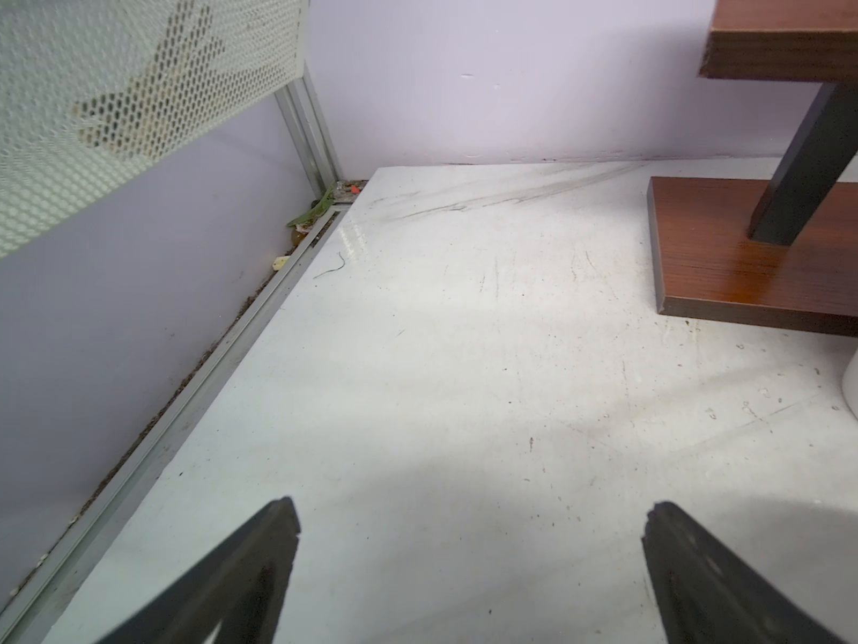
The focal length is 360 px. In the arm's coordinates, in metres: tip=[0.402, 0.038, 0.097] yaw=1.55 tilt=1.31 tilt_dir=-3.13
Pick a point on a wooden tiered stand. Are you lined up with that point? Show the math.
Wooden tiered stand: at (748, 268)
Spot straight below the gripper: (498, 603)
Offset right in the image ≈ 0.177 m
Offset up in the image ≈ 0.164 m
Image right, in the arm's axes = (cos(yaw), sin(yaw)) = (cos(1.55), sin(1.55)) = (0.021, 1.000)
Image up, in the arm's axes = (-sin(yaw), cos(yaw)) = (-1.000, 0.021)
Move = offset right × image right + offset up × image up = 0.177 × (0.021, 1.000) + 0.164 × (-1.000, 0.021) = (-0.160, 0.180) m
Target = tip + move = (0.402, 0.038) + (-0.160, 0.180) = (0.242, 0.218) m
Length of the move = √((-0.160)² + 0.180²) = 0.241 m
Lined up (within 0.02 m)? 0.241 ≥ 0.02, so no
